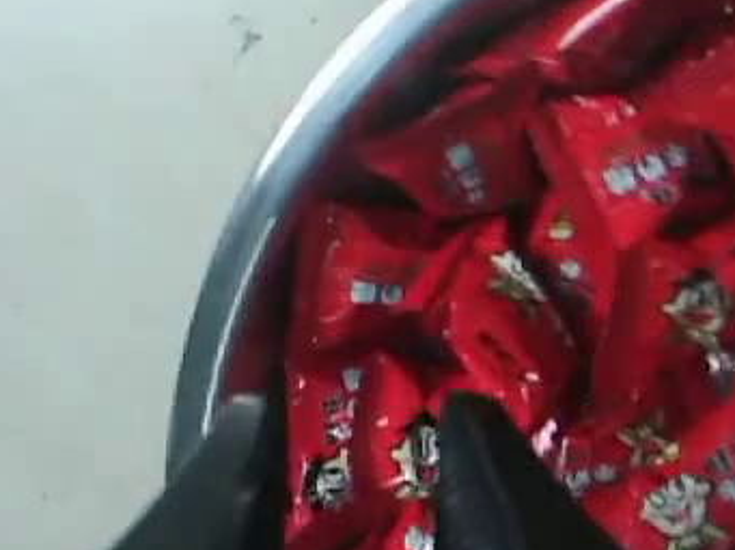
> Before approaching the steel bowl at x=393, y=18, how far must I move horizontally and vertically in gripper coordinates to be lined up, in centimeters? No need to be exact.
Right 1 cm, up 4 cm
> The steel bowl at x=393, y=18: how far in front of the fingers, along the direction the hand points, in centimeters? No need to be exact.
Approx. 7 cm
